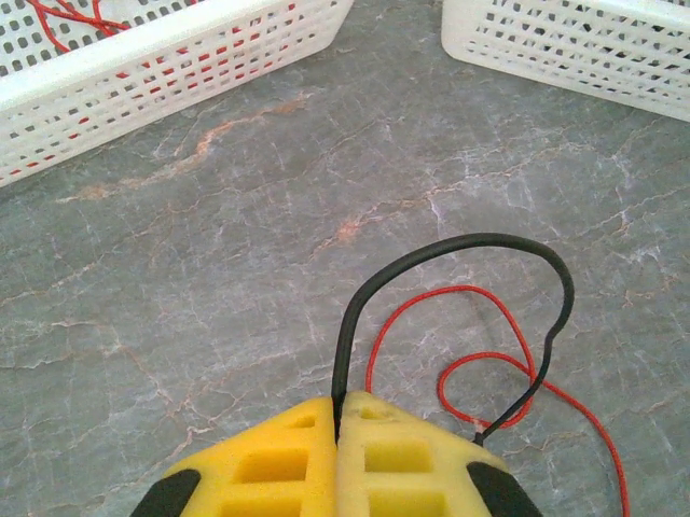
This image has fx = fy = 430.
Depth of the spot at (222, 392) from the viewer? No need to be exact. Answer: Roughly 0.25 m from the viewpoint.
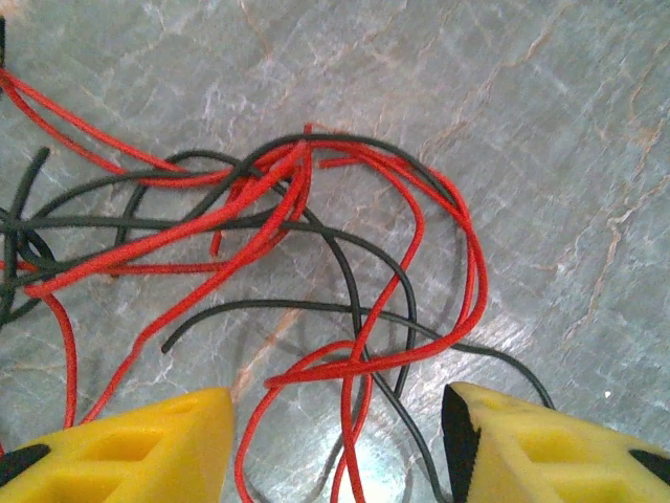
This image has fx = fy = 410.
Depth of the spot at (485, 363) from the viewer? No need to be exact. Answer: Roughly 0.19 m from the viewpoint.
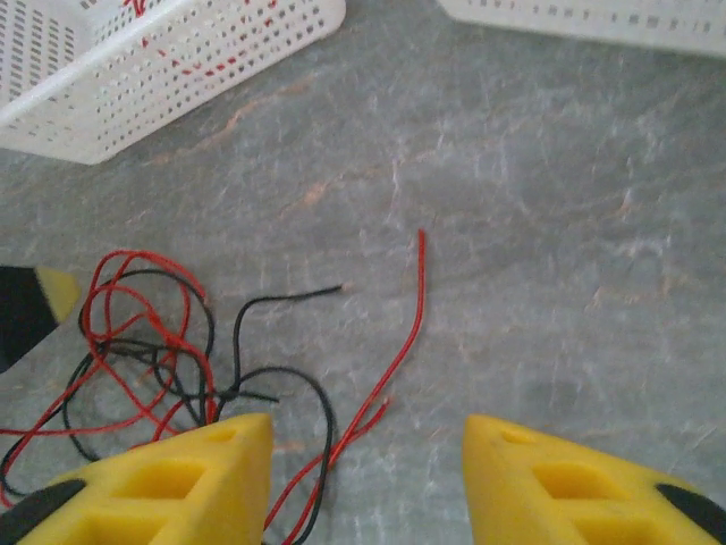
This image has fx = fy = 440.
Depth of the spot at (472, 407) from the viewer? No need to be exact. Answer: Roughly 0.24 m from the viewpoint.
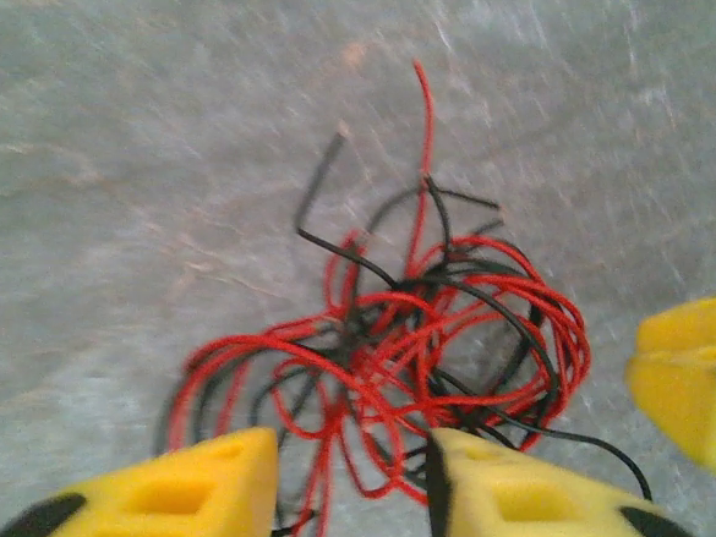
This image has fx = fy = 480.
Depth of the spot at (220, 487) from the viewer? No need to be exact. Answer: Roughly 0.07 m from the viewpoint.
